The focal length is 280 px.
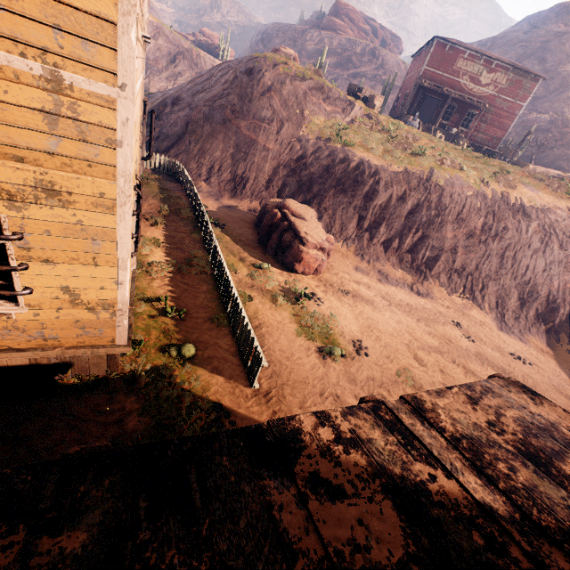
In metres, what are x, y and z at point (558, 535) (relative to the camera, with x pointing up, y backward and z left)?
(-1.37, -1.56, -1.50)

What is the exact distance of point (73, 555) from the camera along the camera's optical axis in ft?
3.50

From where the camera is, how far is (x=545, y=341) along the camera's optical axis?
1361 cm

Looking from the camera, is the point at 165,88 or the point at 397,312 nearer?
the point at 397,312

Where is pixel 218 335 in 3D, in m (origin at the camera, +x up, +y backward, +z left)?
(-1.34, -7.57, 1.76)

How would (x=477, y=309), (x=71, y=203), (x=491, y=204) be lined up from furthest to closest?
1. (x=491, y=204)
2. (x=477, y=309)
3. (x=71, y=203)

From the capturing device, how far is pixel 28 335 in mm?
4527

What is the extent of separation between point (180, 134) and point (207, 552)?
902 inches

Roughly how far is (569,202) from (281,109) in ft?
61.0

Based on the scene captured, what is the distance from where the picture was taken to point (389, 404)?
230cm

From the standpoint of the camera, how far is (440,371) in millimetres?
9227

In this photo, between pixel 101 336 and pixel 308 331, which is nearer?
pixel 101 336

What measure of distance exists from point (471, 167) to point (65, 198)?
22035 mm

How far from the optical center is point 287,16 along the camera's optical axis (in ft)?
246

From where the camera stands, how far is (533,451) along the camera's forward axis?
2143 millimetres

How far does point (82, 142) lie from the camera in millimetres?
3371

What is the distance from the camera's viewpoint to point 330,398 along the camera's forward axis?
6938 mm

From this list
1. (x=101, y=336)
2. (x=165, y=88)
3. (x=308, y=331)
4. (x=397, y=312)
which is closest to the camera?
(x=101, y=336)

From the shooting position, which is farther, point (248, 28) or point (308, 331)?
point (248, 28)

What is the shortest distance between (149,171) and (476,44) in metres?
76.9

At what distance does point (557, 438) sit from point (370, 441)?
175cm

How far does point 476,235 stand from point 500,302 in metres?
3.70

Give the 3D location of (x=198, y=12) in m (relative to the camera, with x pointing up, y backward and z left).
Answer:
(63.40, -66.19, 20.17)
